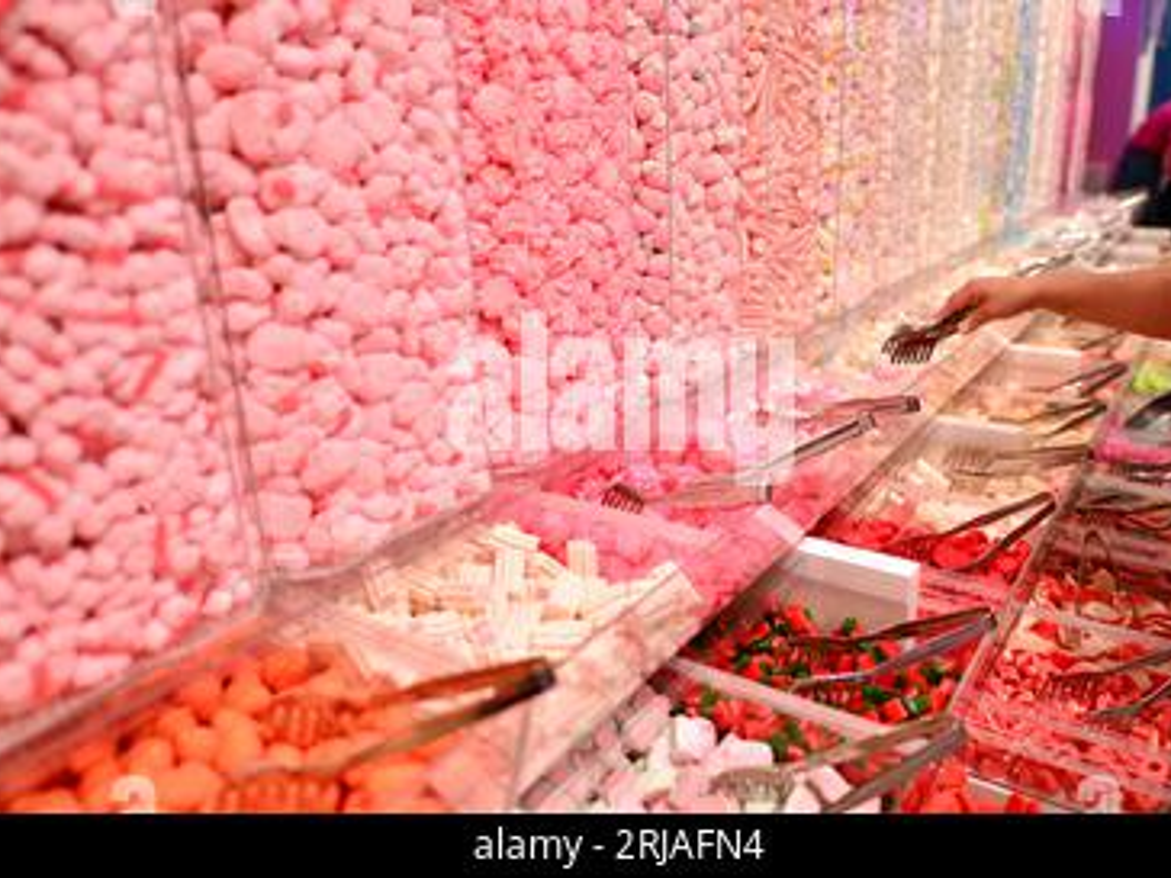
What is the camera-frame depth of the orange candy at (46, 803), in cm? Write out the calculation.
Opposite edges: (8, 804), (81, 804)
Real size across the view ≈ 5.8 cm
Apparent size = 81 - 8 = 73 px
Focal length ≈ 990 px
Depth = focal length · real size / apparent size = 990 · 5.8 / 73 = 78.7 cm
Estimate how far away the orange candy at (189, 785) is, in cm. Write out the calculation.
Opposite edges: (155, 787), (226, 785)
Real size across the view ≈ 5.9 cm
Apparent size = √((226 - 155)² + (787 - 785)²) = 71 px
Depth = focal length · real size / apparent size = 990 · 5.9 / 71 = 82.3 cm
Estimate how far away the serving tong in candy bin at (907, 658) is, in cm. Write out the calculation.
Opposite edges: (792, 683), (984, 636)
Real size across the view ≈ 26.1 cm
Apparent size = √((984 - 792)² + (683 - 636)²) = 198 px
Depth = focal length · real size / apparent size = 990 · 26.1 / 198 = 130.5 cm
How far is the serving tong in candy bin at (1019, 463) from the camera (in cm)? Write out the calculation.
Opposite edges: (949, 469), (1091, 455)
Real size across the view ≈ 27.9 cm
Apparent size = √((1091 - 949)² + (469 - 455)²) = 143 px
Depth = focal length · real size / apparent size = 990 · 27.9 / 143 = 193.2 cm
